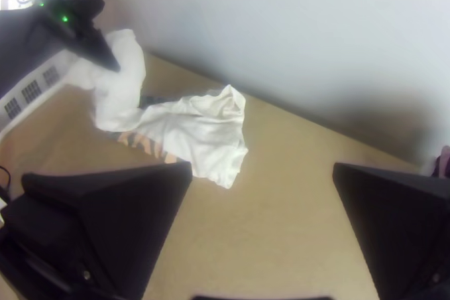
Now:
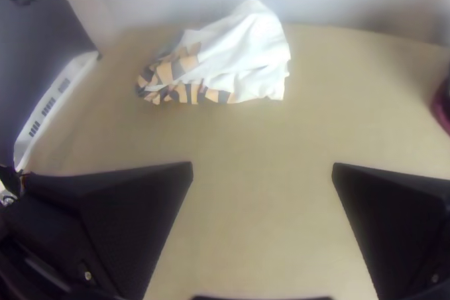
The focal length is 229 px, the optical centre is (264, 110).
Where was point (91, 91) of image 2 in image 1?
[77, 103]
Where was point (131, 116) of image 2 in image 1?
[113, 154]
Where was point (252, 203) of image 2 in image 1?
[214, 273]
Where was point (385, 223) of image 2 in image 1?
on the gripper
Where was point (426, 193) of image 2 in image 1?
on the gripper
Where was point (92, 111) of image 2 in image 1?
[74, 128]
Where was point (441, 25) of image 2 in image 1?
[415, 137]
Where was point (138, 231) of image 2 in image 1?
on the gripper
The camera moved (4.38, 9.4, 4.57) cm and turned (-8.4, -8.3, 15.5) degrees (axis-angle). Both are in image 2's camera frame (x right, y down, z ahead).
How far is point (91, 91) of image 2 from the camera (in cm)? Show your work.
Same point in image 1: (77, 103)
Lens distortion: too large to triangulate
Depth by eye: about 53.5 cm
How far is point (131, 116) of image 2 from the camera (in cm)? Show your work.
Same point in image 1: (113, 154)
Lens distortion: too large to triangulate
Depth by eye: about 41.7 cm
